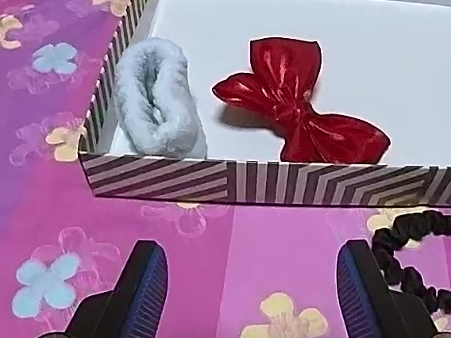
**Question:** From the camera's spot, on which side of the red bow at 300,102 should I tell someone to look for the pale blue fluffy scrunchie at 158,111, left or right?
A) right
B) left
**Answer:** B

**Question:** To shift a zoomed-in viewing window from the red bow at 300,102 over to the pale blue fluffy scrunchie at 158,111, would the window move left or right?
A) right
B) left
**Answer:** B

